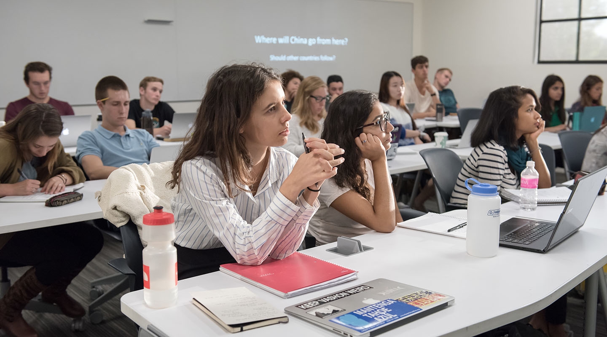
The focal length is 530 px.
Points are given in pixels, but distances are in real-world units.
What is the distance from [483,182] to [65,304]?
223 cm

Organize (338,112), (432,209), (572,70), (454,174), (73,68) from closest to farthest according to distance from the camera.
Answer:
(338,112) < (454,174) < (432,209) < (73,68) < (572,70)

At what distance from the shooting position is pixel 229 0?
707 centimetres

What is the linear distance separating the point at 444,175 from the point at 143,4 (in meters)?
4.78

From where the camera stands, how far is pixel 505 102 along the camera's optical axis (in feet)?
9.02

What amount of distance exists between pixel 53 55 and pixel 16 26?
45 cm

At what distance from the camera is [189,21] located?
6.71m

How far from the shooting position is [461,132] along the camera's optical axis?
5.95 metres

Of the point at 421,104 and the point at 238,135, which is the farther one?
the point at 421,104

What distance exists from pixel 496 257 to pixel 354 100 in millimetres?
845

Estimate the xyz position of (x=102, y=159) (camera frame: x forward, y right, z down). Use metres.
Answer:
(3.34, -1.27, -0.06)

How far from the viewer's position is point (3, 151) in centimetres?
256

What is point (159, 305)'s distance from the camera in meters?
1.23

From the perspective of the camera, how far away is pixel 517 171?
2.88 m

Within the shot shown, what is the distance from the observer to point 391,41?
29.4 ft

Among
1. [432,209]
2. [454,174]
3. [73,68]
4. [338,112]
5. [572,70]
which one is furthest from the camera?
[572,70]

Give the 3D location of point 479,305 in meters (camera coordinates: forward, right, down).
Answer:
(1.23, 0.41, 0.32)

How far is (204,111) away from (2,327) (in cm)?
167

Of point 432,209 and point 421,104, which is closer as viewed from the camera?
point 432,209

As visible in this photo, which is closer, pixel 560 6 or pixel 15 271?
pixel 15 271

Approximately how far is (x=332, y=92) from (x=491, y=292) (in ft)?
16.8

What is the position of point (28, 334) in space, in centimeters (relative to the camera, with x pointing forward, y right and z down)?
(248, -130, 78)

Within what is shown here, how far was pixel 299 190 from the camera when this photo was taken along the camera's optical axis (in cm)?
143
